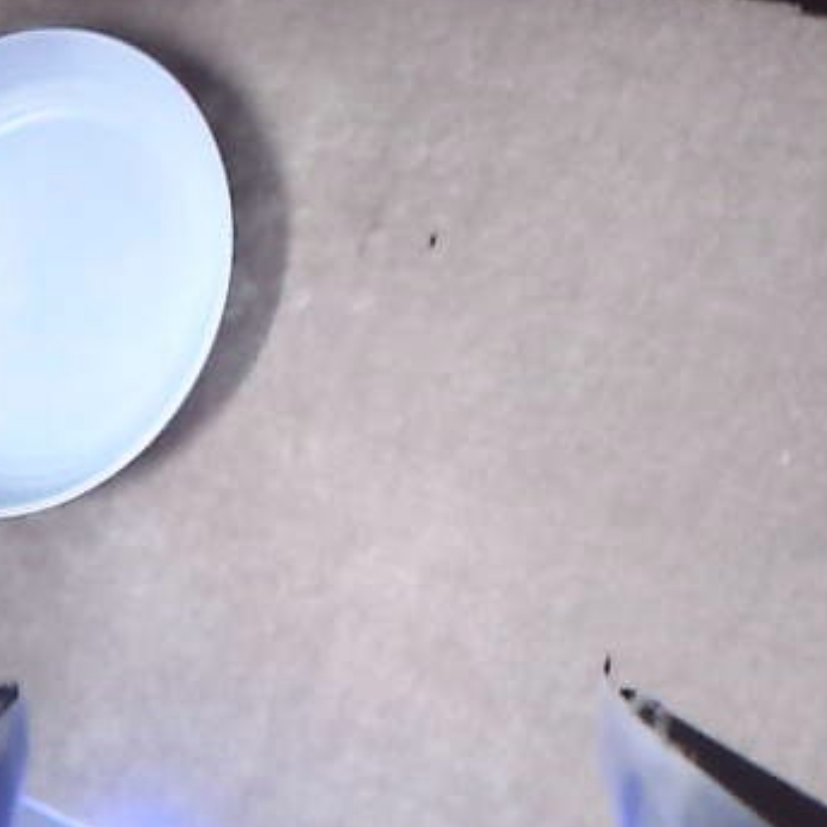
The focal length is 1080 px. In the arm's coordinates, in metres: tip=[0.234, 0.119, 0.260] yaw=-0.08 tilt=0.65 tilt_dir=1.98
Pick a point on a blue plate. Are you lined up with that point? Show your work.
Blue plate: at (22, 268)
Spot straight below the gripper: (578, 719)
Error right in the picture ≈ -0.223 m
Error up in the picture ≈ 0.185 m
Picture right, in the arm's axes = (cos(yaw), sin(yaw)) = (cos(-0.08), sin(-0.08)) = (0.997, -0.080)
Picture up, in the arm's axes = (-sin(yaw), cos(yaw)) = (0.080, 0.997)
Move = error right * picture right + error up * picture up = -0.223 * (0.997, -0.080) + 0.185 * (0.080, 0.997) = (-0.208, 0.202) m
Target = tip + move = (0.234, 0.119) + (-0.208, 0.202) = (0.026, 0.321) m
Distance to move = sqrt((-0.208)^2 + 0.202^2) = 0.290 m
Lined up (within 0.02 m)? 0.290 >= 0.02, so no
